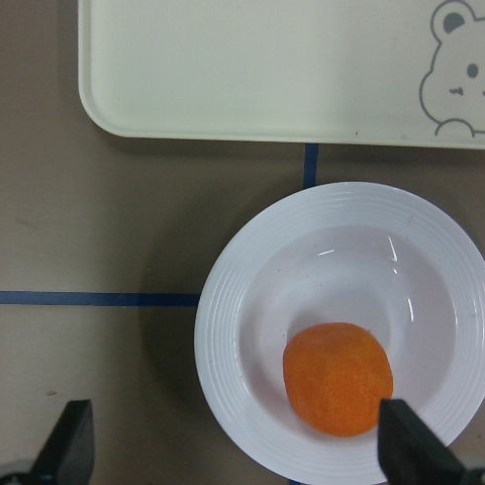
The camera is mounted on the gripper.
Scanning sideways across the image, starting from which edge, right or left, would the white round plate at pixel <366, 255> turn up later?
Left

With the camera turning leftward, would whatever is at the centre of the current view leave the shot earlier or later than the white round plate at pixel <366, 255>?
Later

